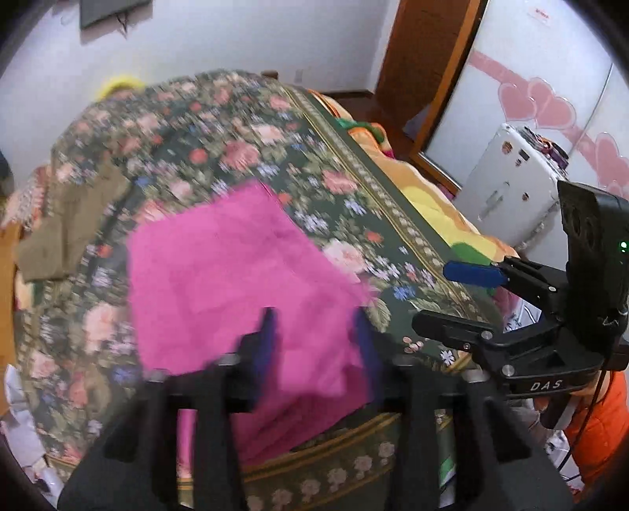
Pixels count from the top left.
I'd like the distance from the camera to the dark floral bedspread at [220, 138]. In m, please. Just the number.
0.339
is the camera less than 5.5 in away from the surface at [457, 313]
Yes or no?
No.
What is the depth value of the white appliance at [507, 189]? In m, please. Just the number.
0.692
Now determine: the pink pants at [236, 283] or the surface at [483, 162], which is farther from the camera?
surface at [483, 162]
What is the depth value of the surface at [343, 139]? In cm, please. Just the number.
41.2
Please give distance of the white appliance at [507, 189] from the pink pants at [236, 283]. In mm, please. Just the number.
986
